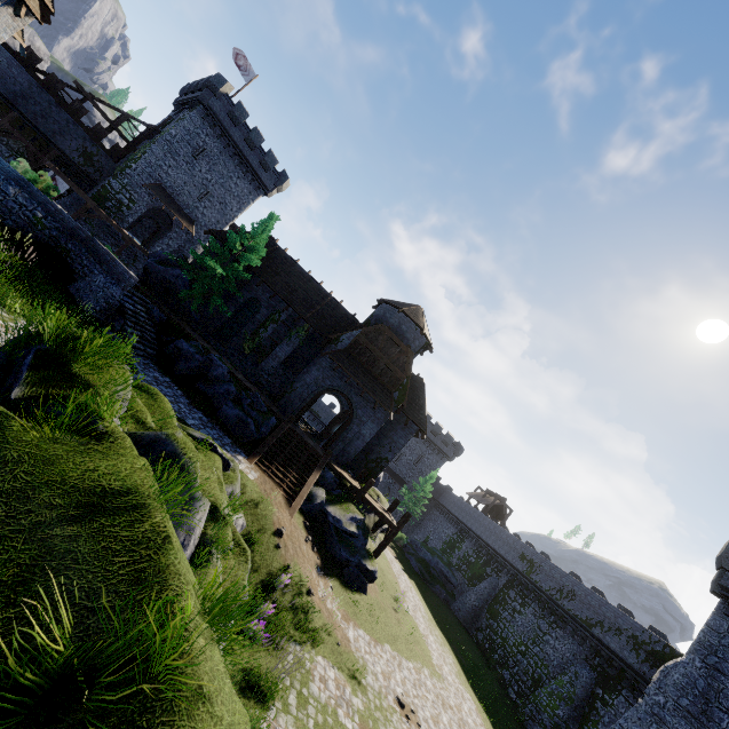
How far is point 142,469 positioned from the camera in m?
5.07

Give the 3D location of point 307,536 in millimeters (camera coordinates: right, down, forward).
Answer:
(-2671, 8033, 17134)

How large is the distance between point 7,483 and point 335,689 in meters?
12.4

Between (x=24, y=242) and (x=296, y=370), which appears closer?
(x=24, y=242)

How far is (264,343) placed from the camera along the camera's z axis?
2720 cm

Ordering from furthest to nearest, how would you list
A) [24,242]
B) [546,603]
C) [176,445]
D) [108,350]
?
[546,603] > [24,242] > [176,445] > [108,350]

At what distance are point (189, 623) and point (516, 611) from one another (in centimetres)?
3989

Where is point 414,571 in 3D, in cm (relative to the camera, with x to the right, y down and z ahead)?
(548, 2246, 3968)

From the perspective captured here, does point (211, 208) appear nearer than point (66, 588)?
No

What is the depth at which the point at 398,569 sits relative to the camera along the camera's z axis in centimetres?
3381

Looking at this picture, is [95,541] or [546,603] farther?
[546,603]

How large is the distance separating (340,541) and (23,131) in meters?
41.5

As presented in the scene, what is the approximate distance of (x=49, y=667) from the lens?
287 centimetres

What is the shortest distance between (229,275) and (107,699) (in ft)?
80.3

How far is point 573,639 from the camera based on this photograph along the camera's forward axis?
28.0m

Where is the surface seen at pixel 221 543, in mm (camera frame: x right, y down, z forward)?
(-3326, 4154, 8524)

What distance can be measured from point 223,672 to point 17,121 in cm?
4458

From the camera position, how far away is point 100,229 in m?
34.6

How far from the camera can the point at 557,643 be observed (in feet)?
94.3

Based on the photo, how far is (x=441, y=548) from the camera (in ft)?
168

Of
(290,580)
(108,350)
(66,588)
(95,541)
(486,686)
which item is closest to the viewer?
(66,588)

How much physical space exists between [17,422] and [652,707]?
28.9m

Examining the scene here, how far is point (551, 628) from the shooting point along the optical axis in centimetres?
3009
